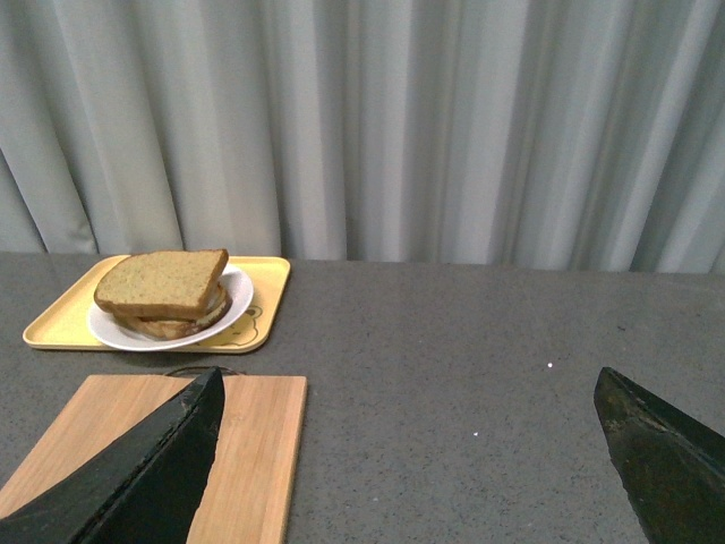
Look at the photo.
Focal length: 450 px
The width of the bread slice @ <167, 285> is 0.149 m.
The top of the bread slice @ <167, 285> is 0.082 m above the table.
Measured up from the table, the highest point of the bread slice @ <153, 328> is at 0.047 m.
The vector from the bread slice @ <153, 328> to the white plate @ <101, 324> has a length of 0.073 m.
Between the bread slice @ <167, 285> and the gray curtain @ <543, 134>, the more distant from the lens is the gray curtain.
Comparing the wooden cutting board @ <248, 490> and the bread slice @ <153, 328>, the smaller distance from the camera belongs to the wooden cutting board.
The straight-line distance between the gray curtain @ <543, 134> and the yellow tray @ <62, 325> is 0.728 m.
